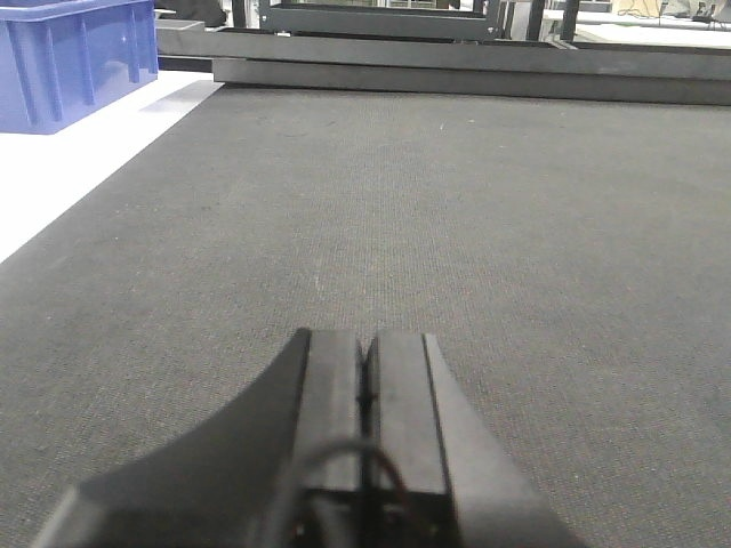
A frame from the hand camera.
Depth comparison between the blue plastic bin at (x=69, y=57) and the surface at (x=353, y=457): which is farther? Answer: Between the blue plastic bin at (x=69, y=57) and the surface at (x=353, y=457), the more distant from the lens is the blue plastic bin at (x=69, y=57).
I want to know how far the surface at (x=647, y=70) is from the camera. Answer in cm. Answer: From the lens, the surface at (x=647, y=70) is about 97.7 centimeters away.
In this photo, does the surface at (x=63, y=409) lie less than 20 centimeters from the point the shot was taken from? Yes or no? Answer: no
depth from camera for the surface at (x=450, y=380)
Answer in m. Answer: In this image, the depth of the surface at (x=450, y=380) is roughly 0.103 meters.
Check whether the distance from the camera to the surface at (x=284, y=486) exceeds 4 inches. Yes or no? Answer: no
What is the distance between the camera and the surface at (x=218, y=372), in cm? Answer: The distance from the camera to the surface at (x=218, y=372) is 31.2 centimeters.
